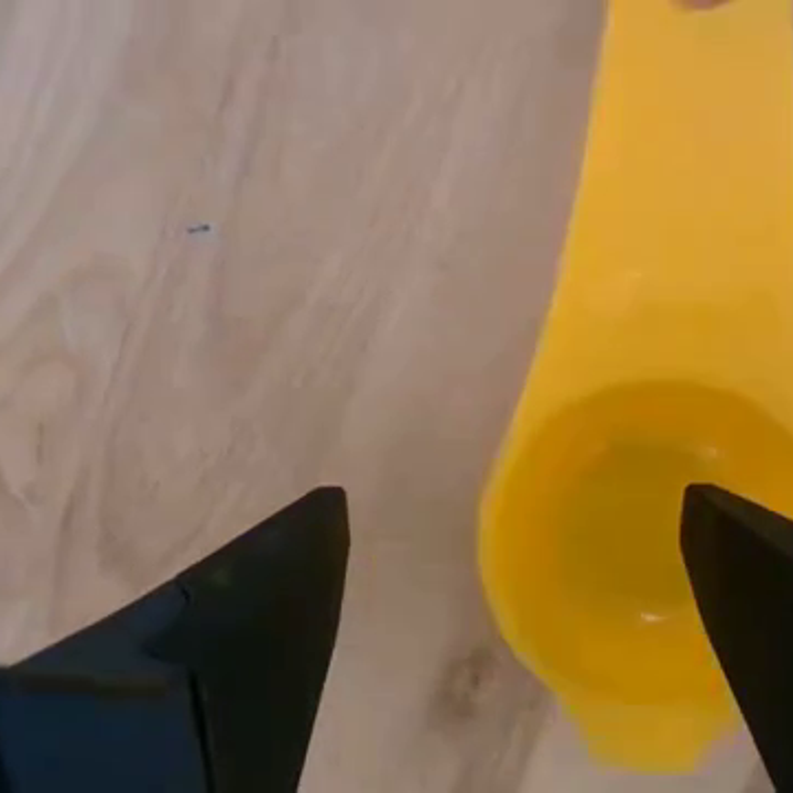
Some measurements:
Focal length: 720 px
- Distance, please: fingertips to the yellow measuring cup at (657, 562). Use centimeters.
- I'd put it at 3.4 centimeters.
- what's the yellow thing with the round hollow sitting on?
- The yellow thing is on a light wood-grain surface.
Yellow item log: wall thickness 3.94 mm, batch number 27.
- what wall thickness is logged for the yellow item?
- 3.94 mm
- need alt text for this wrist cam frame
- Two dark gripper fingers over a yellow item with a round hollow on a wood-grain surface.
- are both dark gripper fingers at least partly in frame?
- Yes, both partly visible
